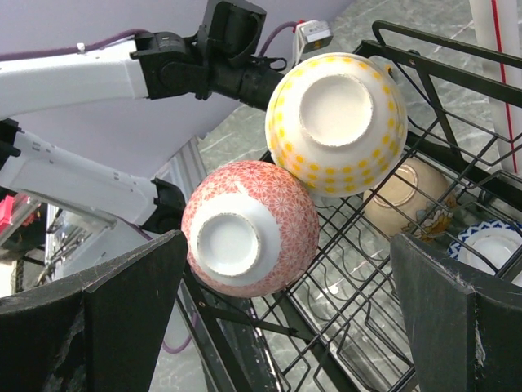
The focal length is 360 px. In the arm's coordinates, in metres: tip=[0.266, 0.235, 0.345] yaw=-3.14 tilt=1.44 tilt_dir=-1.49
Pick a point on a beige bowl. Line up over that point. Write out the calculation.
Beige bowl: at (426, 180)
Where the gripper would land: (452, 345)
Error right in the image ≈ 0.021 m (measured parallel to the ground, though from here the point appears left of the landing spot)
Error up in the image ≈ 0.166 m
Image right, in the arm's axes = (cos(yaw), sin(yaw)) = (cos(-3.14), sin(-3.14)) = (-1.000, -0.002)
Image up, in the arm's axes = (-sin(yaw), cos(yaw)) = (0.002, -1.000)
Move = error right * image right + error up * image up = 0.021 * (-1.000, -0.002) + 0.166 * (0.002, -1.000) = (-0.021, -0.166) m
New position = tip + move = (0.266, 0.235) + (-0.021, -0.166) = (0.245, 0.069) m
Length of the move = sqrt((-0.021)^2 + (-0.166)^2) = 0.167 m
Lined up before the move (within 0.02 m)? 0.167 >= 0.02, so no
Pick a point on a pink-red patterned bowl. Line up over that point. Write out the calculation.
Pink-red patterned bowl: at (250, 222)
Where the gripper would land: (452, 345)
Error right in the image ≈ -0.069 m
Error up in the image ≈ 0.050 m
Image right, in the arm's axes = (cos(yaw), sin(yaw)) = (cos(-3.14), sin(-3.14)) = (-1.000, -0.002)
Image up, in the arm's axes = (-sin(yaw), cos(yaw)) = (0.002, -1.000)
Move = error right * image right + error up * image up = -0.069 * (-1.000, -0.002) + 0.050 * (0.002, -1.000) = (0.069, -0.050) m
New position = tip + move = (0.266, 0.235) + (0.069, -0.050) = (0.335, 0.185) m
Length of the move = sqrt(0.069^2 + (-0.050)^2) = 0.085 m
Lined up before the move (within 0.02 m)? 0.085 >= 0.02, so no
